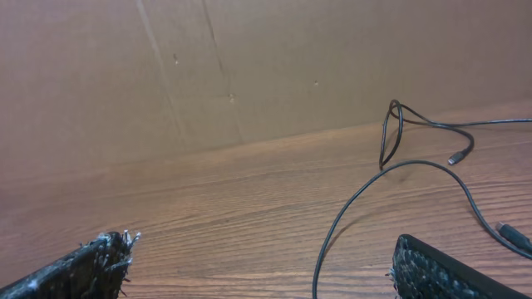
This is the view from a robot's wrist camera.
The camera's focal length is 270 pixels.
Compute the distance along the gripper's forward axis from the finger tips to the small plug @ [518, 239]. Measure in centimeters.
13.3 centimeters
How far is the small plug @ [518, 239] displaced sideways from the gripper fingers? Measure in centimeters.
25.0 centimeters to the right
